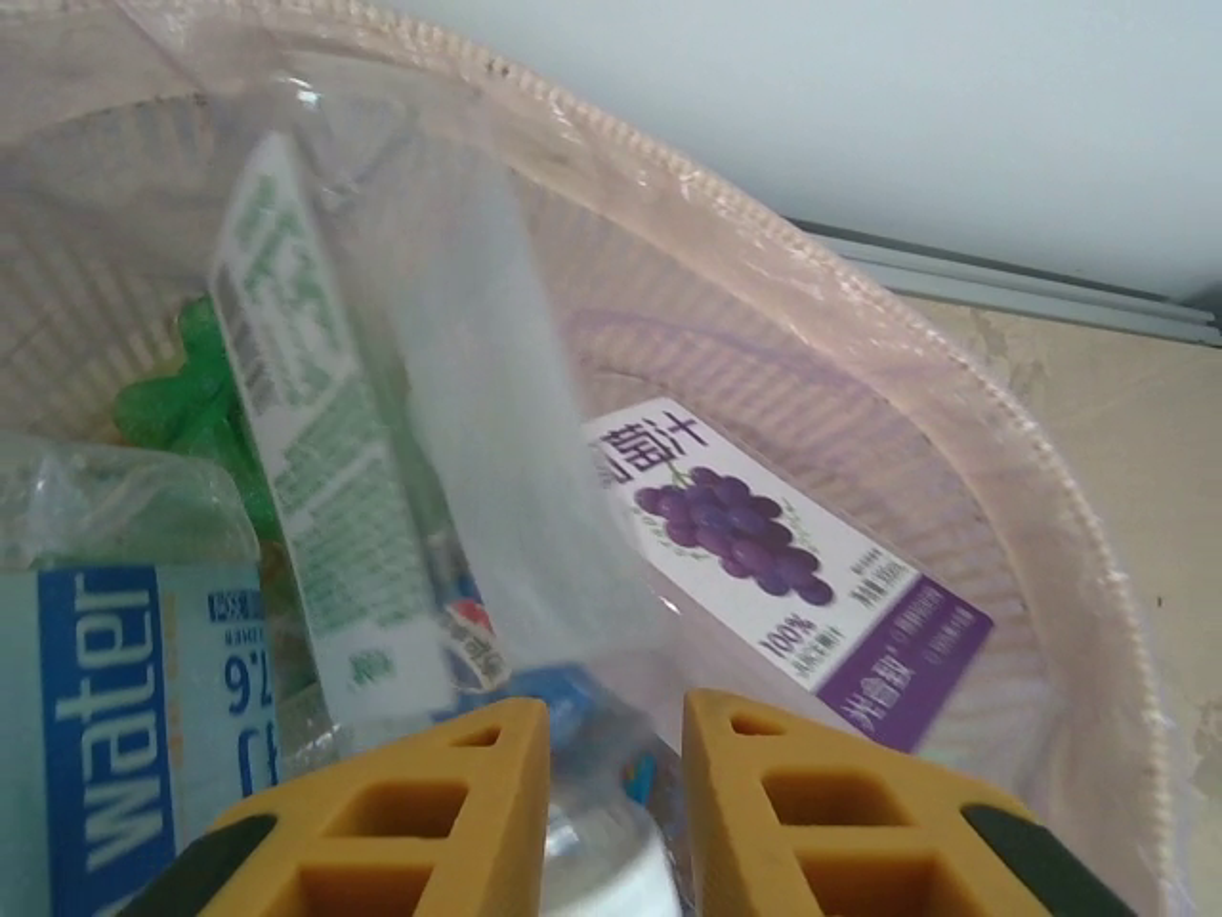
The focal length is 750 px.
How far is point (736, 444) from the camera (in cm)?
18.5
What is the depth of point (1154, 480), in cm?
63.9
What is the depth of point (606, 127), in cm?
14.5
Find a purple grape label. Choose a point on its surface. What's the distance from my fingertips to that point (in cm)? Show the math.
Where the fingertips would meet: pixel (609, 725), depth ~ 9.4 cm
Purple grape label: pixel (902, 673), depth ~ 13.9 cm
Forward = object depth - fingertip depth = 13.9 - 9.4 = 4.5 cm
Right of the fingertips ~ 5.5 cm
Down from the fingertips ~ 0.7 cm
Total distance = sqrt(forward**2 + right**2 + down**2) = sqrt(4.5**2 + 5.5**2 + 0.7**2) = 7.1 cm
